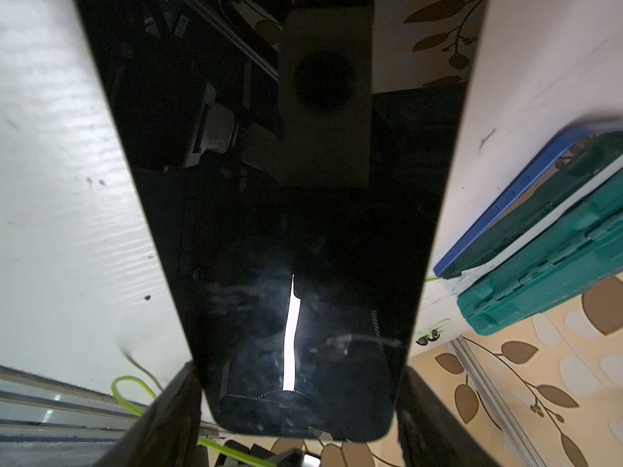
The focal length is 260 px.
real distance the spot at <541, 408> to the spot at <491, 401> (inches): 5.3
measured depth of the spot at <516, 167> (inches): 6.4
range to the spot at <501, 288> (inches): 12.6
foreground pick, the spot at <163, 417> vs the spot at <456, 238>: spot at <163, 417>
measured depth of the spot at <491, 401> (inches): 31.5
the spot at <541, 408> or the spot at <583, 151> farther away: spot at <541, 408>
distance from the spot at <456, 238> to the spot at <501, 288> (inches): 6.3
